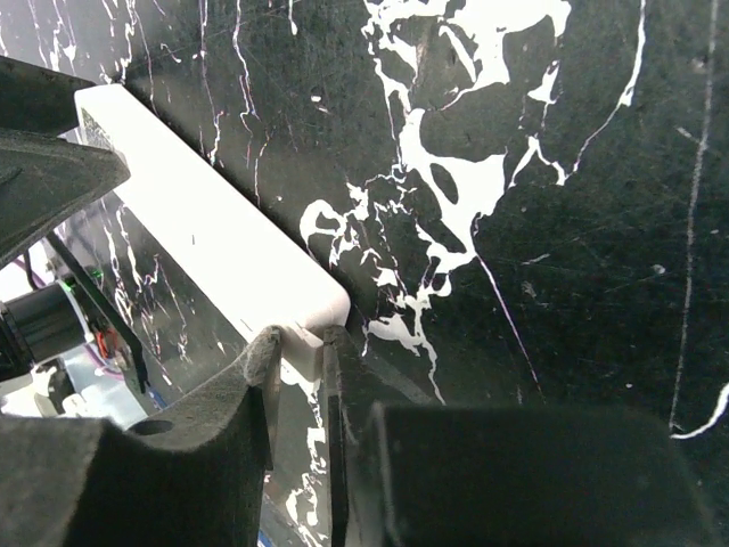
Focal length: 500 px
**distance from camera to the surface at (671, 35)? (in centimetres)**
Around 7.3 centimetres.

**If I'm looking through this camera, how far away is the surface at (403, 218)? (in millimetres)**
Around 123 millimetres.

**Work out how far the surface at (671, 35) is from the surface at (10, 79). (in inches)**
Around 9.4 inches.

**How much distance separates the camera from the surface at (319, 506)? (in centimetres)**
Around 23.5 centimetres.

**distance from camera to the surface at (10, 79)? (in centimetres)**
Around 20.1 centimetres.

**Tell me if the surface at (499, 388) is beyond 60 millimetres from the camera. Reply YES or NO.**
YES.

